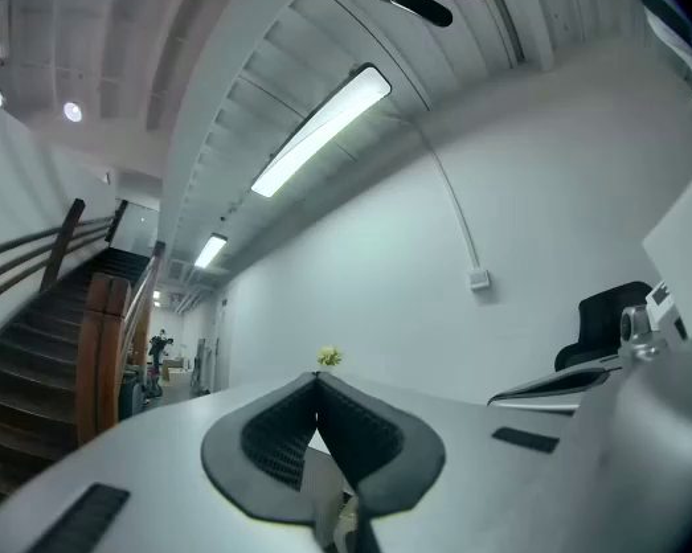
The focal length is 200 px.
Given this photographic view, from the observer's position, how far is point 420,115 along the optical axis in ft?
4.13

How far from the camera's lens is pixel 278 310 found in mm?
1910

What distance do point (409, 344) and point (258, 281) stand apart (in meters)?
2.04

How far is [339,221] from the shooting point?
1.60 metres

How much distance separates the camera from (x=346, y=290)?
138.4cm

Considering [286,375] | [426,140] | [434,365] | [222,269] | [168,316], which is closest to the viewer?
[434,365]

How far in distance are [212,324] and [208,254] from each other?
6.604ft

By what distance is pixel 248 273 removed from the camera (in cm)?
274.0

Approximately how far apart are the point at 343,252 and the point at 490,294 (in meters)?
0.98

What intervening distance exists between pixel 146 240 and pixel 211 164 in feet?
13.17

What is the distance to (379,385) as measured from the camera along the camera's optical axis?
0.99 meters

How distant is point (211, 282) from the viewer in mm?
3879

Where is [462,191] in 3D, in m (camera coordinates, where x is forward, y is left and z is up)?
(0.983, -0.639, 0.455)

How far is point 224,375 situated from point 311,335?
7.354 feet

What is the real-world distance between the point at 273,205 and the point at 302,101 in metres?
1.25

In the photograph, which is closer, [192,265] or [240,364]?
[240,364]

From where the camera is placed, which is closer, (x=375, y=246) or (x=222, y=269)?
(x=375, y=246)

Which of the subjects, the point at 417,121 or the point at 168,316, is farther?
the point at 168,316

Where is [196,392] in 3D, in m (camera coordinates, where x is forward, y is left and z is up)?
(2.890, 2.835, -2.307)

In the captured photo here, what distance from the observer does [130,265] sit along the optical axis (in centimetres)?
227.6

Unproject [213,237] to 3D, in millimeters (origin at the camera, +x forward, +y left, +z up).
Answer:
(1995, 1533, 468)

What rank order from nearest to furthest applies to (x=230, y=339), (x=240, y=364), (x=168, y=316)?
(x=240, y=364) → (x=230, y=339) → (x=168, y=316)

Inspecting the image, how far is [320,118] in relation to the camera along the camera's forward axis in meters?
0.93
